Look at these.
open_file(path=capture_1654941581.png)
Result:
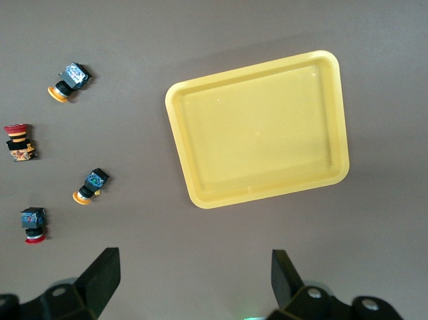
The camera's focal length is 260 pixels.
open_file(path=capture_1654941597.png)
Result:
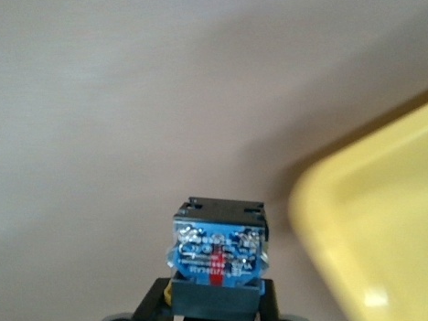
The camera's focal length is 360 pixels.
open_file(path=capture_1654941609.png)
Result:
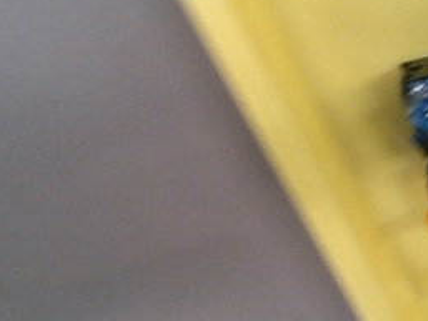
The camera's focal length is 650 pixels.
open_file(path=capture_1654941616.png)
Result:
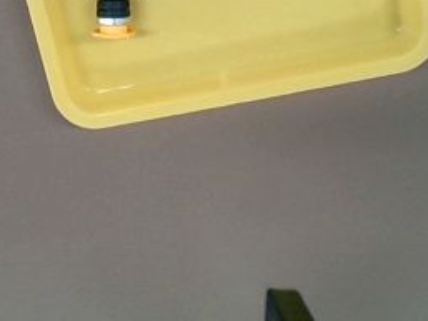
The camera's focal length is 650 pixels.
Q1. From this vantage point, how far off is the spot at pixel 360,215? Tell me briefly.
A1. Maybe 64.7 centimeters.

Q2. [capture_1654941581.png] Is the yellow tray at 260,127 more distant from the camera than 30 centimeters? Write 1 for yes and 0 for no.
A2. 1

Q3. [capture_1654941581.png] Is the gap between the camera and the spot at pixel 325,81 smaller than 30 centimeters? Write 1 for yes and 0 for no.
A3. 0

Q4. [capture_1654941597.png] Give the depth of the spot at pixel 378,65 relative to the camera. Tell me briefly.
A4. Depth: 21.3 centimeters.

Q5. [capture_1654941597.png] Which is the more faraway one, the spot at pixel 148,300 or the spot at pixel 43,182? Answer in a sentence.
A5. The spot at pixel 43,182 is the more distant one.

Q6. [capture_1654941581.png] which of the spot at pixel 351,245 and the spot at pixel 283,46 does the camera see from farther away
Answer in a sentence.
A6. The spot at pixel 351,245 is further.

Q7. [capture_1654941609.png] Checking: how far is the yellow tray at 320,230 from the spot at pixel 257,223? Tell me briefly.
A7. Roughly 4.6 centimeters in a straight line.

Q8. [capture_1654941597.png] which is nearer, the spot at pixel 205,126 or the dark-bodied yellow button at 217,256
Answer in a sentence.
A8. The dark-bodied yellow button at 217,256 is the nearer one.

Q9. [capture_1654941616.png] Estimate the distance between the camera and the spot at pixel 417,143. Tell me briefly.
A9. Roughly 61.8 centimeters from the viewpoint.

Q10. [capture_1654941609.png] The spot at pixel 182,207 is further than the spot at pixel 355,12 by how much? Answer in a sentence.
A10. It's 5.7 centimeters farther away.

